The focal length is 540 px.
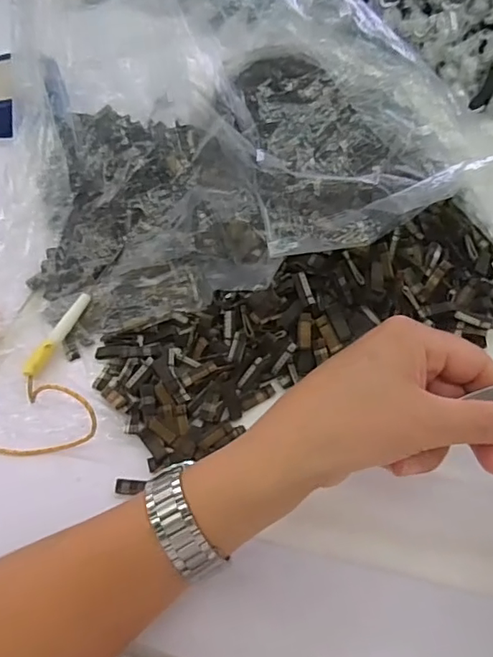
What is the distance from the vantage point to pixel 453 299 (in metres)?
0.422

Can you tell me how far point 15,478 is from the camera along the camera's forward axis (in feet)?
1.203

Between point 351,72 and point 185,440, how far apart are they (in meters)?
0.332

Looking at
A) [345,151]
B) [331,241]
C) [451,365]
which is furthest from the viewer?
[345,151]

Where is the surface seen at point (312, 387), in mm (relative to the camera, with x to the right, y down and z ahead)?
(33, 30, 273)

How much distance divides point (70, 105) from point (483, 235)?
0.472 m

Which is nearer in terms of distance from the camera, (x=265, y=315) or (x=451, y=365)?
(x=451, y=365)

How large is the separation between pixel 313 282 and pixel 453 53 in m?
0.363

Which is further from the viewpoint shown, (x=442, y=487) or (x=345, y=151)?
(x=345, y=151)

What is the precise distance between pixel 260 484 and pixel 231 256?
0.765ft

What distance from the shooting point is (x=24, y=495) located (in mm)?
360

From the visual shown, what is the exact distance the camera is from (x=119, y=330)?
17.05 inches

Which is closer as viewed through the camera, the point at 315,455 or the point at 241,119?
the point at 315,455

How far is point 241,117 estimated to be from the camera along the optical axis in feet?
1.473

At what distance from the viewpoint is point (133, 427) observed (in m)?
0.384

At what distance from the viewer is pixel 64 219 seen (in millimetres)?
509

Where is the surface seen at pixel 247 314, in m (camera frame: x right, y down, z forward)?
(0.001, -0.010, 0.417)

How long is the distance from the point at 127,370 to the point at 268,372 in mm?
109

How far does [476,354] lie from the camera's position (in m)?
0.305

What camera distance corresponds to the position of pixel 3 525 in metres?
0.351

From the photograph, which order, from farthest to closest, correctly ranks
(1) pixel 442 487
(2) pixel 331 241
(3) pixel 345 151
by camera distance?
1. (3) pixel 345 151
2. (2) pixel 331 241
3. (1) pixel 442 487

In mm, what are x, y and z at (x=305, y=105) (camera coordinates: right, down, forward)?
(48, -185, 453)

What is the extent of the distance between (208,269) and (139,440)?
158 mm
